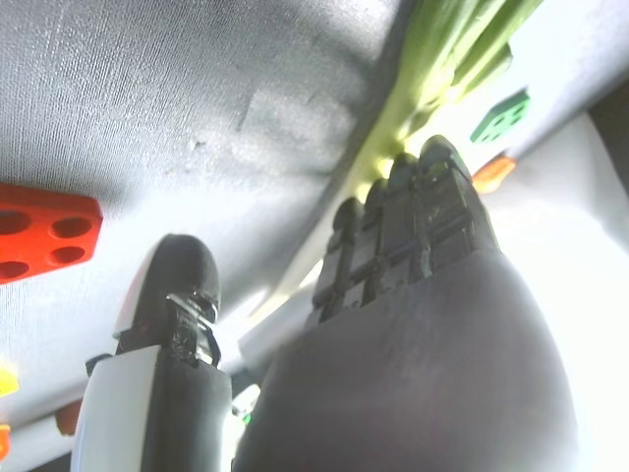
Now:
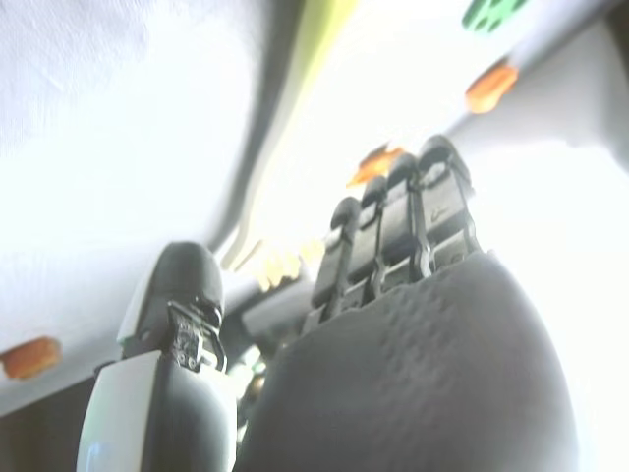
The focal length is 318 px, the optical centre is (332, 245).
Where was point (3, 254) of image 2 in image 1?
[102, 326]
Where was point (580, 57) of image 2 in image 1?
[569, 143]
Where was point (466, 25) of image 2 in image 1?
[473, 140]
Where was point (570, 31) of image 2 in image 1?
[558, 125]
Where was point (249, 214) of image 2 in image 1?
[290, 283]
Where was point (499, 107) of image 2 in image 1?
[501, 183]
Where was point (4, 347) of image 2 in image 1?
[59, 405]
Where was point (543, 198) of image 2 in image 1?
[548, 261]
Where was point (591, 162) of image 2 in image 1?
[587, 231]
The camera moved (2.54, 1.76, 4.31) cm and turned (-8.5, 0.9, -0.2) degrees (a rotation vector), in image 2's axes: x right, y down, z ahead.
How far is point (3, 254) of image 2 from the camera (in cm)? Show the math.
In image 1: (102, 326)
Lens distortion: too large to triangulate
Depth by eye ≈ 17.3 cm
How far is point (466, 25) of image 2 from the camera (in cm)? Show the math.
In image 1: (473, 140)
Lens distortion: small
Corrected for the turn = (473, 140) rotated by (8.5, -0.9, 0.2) degrees = (476, 86)
Shift in y = 86 − 25 = 61 px
Pixels from centre = 86 − 245 = -159 px
Depth = (focal length × move down − pixels from centre × move ahead) / shift = (318 × 1.76 − (-159) × 4.31) / 61 = (559.68 − (-685.29)) / 61 = 1244.97 / 61 = 20.4 cm
